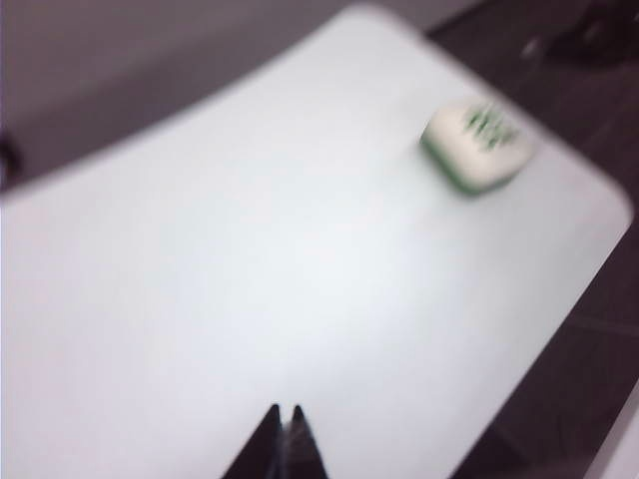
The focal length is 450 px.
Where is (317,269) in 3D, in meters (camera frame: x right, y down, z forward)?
(-0.011, 0.028, 0.439)

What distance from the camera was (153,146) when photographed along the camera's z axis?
0.476 m

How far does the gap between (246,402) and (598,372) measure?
112.3cm

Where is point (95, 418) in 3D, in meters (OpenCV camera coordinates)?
(-0.176, 0.135, 0.345)

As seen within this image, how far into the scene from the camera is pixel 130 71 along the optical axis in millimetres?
846

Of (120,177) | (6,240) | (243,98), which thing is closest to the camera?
(6,240)

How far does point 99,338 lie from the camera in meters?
0.374

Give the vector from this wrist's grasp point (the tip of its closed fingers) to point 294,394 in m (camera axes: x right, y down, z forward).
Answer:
(-0.019, 0.091, 0.284)

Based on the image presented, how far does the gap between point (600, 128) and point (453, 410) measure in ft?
4.930

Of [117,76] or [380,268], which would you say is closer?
[380,268]

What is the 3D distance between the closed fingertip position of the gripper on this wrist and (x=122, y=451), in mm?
306

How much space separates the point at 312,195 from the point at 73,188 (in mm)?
231

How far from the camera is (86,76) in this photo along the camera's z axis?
784mm

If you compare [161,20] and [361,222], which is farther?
[161,20]

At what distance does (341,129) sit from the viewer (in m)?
0.535

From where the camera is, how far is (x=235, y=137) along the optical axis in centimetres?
50.2

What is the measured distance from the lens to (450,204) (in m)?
0.508

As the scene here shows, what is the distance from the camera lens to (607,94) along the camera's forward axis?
163.8 centimetres

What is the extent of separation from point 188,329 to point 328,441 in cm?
15.0

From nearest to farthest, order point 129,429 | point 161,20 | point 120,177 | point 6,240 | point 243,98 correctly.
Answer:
point 129,429
point 6,240
point 120,177
point 243,98
point 161,20

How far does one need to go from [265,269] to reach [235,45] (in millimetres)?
746

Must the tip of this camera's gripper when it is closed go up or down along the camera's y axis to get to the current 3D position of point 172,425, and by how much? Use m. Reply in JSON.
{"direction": "down", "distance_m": 0.105}

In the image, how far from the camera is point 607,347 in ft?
3.967

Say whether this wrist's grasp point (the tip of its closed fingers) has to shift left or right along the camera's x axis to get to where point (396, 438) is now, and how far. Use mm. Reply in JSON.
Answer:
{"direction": "right", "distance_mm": 66}

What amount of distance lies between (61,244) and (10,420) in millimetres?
148

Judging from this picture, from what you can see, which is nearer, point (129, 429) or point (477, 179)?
point (129, 429)

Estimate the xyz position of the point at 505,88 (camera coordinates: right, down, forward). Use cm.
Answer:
(60.7, -52.1, 155.7)
